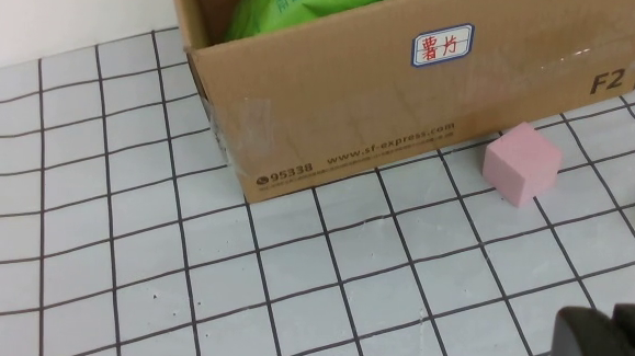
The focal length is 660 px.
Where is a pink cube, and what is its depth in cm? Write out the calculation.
Pixel: (522, 163)
Edges: (496, 189), (546, 139)
Size in pixels = √((546 - 496)² + (189 - 139)²) = 71 px
Physical size ≈ 4.6 cm
Depth = focal length × physical size / size in pixels = 660 × 4.6 / 71 = 42.8 cm
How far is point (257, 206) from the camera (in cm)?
46.8
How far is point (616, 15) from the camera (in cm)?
41.4
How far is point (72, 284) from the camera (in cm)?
44.4
